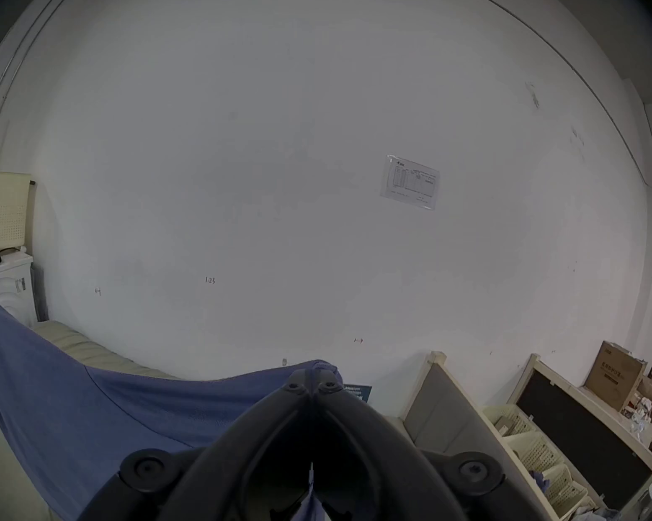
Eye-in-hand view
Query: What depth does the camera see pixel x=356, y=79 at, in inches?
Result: Its depth is about 29.7in.
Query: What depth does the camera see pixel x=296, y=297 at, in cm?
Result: Estimated at 86.0cm.
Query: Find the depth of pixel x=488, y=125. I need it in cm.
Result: Looks like 79.9cm.
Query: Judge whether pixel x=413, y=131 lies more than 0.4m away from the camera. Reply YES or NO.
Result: YES
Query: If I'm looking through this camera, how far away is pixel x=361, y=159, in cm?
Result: About 80.6cm.
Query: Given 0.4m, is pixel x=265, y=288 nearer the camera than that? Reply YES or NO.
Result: NO
